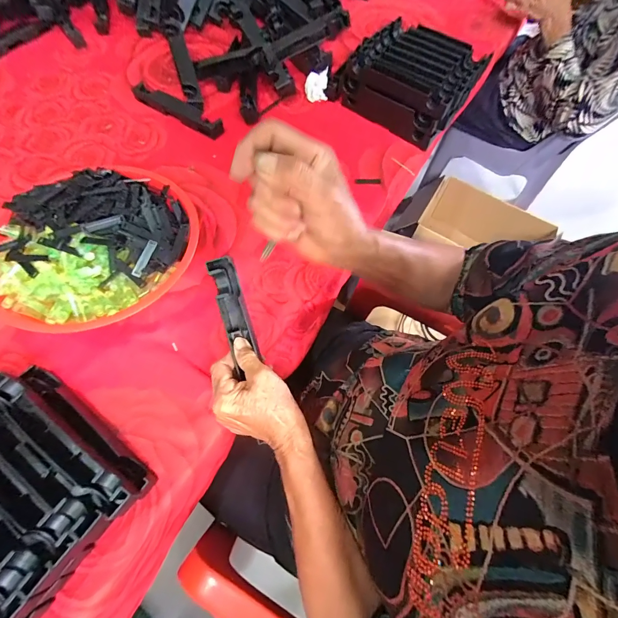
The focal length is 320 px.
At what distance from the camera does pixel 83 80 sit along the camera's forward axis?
0.651 metres

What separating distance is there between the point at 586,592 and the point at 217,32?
1.050 metres

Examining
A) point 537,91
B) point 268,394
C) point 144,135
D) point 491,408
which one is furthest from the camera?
point 537,91

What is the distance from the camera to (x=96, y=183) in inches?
15.71

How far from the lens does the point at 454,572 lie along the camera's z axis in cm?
17.6

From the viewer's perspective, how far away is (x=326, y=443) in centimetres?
35.1

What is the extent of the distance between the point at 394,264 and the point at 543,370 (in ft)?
0.474

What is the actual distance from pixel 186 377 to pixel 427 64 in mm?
648

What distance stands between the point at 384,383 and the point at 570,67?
0.813m

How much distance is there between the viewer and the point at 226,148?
573 mm

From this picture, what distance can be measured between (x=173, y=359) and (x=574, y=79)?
916 mm

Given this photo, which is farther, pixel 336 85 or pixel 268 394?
pixel 336 85

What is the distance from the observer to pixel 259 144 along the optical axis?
218 millimetres

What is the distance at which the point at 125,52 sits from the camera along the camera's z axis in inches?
27.92

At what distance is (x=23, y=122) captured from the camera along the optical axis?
0.588 meters

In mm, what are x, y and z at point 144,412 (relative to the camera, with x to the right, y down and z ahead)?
(-193, 121, 378)

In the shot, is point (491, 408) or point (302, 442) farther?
point (302, 442)

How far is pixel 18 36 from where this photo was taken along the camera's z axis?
714mm

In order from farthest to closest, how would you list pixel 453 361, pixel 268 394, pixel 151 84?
pixel 151 84 > pixel 268 394 > pixel 453 361

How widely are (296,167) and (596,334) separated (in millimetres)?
213

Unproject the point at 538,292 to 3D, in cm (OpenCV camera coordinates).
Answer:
(17.3, -1.2, 24.4)

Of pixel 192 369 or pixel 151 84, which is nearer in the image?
pixel 192 369

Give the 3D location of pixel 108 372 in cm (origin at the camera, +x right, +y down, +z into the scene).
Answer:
(-24.4, 7.7, 39.4)
